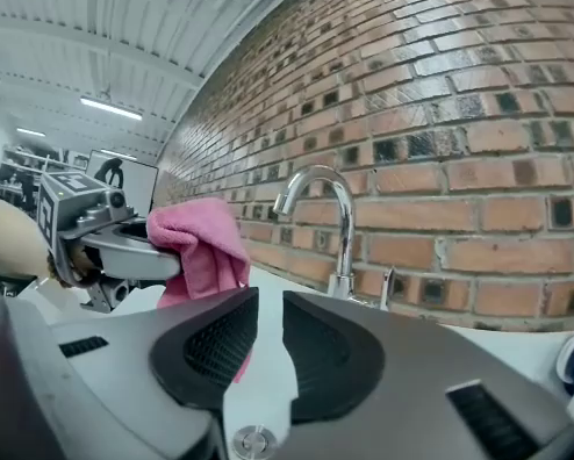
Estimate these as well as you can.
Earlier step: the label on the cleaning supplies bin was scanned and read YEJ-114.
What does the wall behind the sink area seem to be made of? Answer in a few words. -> Reddish-brown bricks
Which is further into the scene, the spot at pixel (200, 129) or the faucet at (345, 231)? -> The spot at pixel (200, 129).
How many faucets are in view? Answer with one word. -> One
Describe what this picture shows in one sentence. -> A robot gripper holds a pink cloth near a curved chrome faucet in front of a brick wall, with a camera view over another gripper's dark fingers.
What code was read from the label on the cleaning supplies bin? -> The label on the cleaning supplies bin read YEJ-114.
